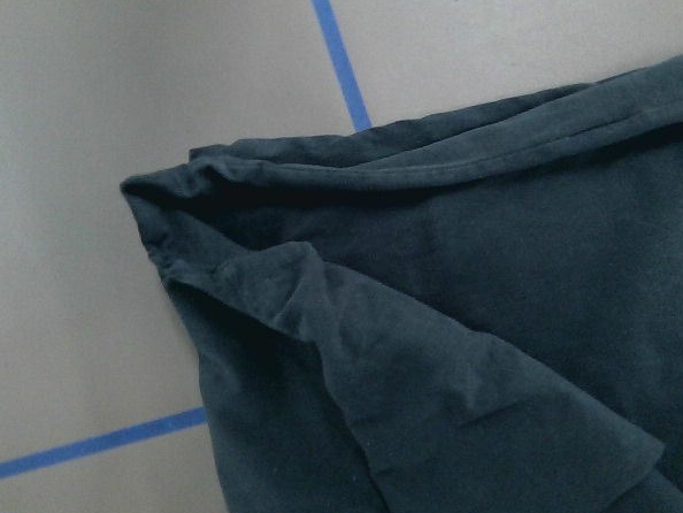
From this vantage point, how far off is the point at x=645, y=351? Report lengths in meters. 0.270
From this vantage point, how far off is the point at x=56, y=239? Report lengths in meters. 0.330
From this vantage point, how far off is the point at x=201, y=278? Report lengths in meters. 0.287
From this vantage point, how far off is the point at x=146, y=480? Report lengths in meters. 0.308
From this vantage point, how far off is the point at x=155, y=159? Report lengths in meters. 0.325
